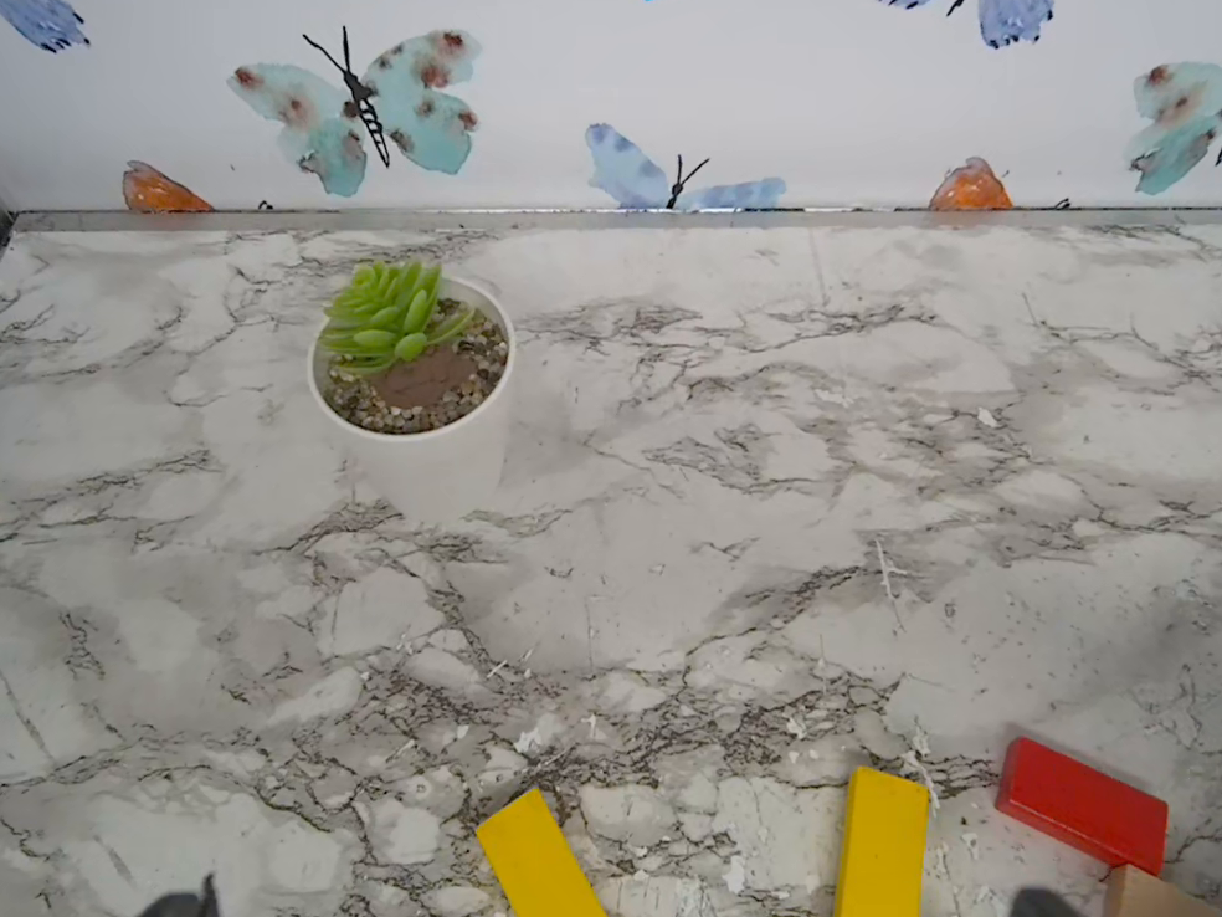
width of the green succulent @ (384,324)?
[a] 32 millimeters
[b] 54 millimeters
[b] 54 millimeters
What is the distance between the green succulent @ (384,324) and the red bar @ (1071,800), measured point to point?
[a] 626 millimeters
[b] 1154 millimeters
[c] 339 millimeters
[c] 339 millimeters
